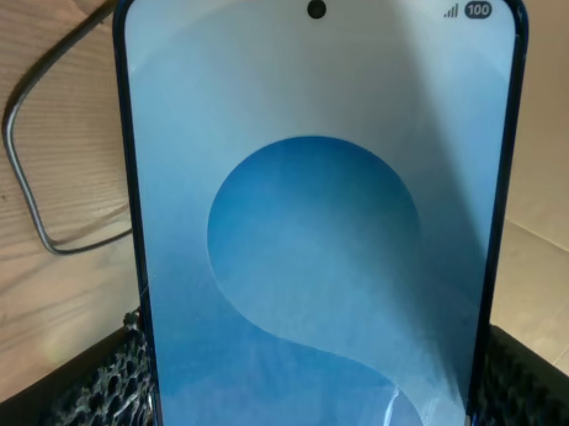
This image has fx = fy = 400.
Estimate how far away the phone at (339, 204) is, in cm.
8.2
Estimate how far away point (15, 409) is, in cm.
5.9
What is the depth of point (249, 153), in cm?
8.0
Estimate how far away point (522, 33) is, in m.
0.074
